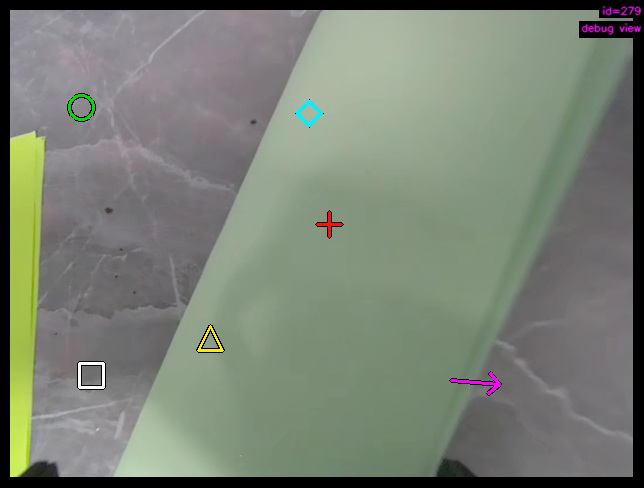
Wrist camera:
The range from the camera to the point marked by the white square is 0.158 metres.
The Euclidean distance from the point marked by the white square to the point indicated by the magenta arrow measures 0.163 metres.
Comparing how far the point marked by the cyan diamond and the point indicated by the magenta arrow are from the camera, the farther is the point marked by the cyan diamond.
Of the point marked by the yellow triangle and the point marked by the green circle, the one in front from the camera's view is the point marked by the yellow triangle.
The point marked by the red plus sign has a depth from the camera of 0.155 metres.
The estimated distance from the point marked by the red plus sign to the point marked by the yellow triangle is 0.064 metres.
